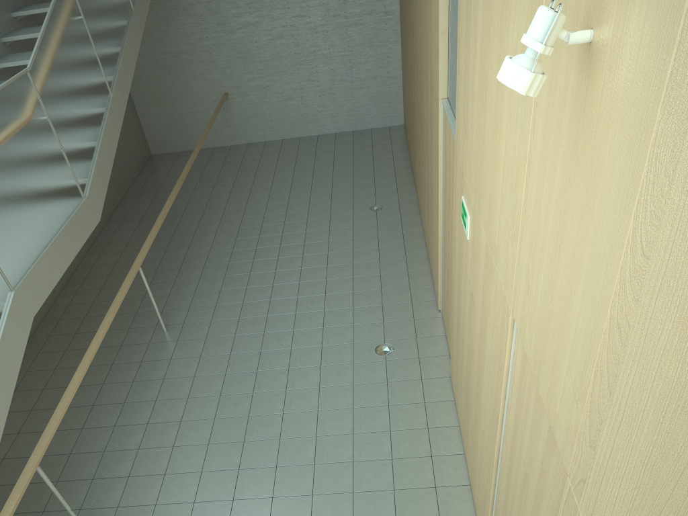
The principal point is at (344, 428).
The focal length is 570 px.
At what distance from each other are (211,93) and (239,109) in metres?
0.52

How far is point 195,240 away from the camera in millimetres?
7942

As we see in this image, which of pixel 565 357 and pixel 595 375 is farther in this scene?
pixel 565 357

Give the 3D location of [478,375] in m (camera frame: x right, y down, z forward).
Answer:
(0.85, -0.34, 3.59)

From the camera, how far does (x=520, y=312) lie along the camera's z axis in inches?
92.2

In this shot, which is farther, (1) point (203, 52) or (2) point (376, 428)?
(1) point (203, 52)

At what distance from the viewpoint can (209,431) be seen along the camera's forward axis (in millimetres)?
5182

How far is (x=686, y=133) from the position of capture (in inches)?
39.2

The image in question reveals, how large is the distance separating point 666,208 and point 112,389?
555cm

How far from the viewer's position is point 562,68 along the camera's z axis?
162cm

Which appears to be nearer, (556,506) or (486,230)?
(556,506)

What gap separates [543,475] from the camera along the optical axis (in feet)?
7.50

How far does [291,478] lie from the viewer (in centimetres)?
468

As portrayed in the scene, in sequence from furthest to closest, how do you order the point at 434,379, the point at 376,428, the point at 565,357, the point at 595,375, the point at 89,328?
the point at 89,328 → the point at 434,379 → the point at 376,428 → the point at 565,357 → the point at 595,375

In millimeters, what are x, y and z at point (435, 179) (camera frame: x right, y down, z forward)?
(863, -2345, 5373)

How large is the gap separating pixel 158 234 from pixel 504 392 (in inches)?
270

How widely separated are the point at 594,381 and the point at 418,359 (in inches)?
160

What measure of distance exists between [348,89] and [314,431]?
24.9ft

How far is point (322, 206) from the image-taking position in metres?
8.23

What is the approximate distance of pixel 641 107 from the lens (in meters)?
1.16

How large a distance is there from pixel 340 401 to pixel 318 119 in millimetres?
7207

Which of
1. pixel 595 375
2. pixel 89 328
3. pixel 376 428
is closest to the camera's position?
pixel 595 375

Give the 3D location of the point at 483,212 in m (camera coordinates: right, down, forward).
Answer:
(0.74, -1.14, 3.02)
